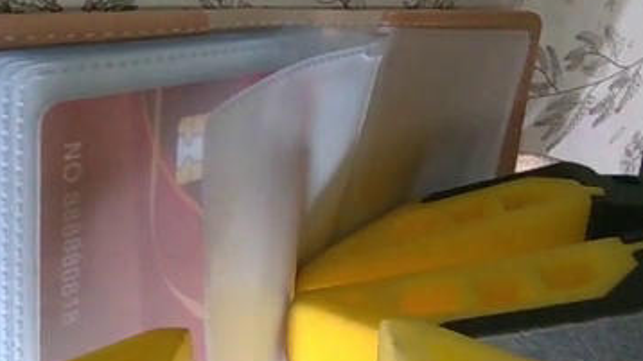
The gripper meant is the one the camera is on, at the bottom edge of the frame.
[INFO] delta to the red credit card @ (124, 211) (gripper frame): 25 millimetres left / 10 millimetres up / 19 millimetres forward
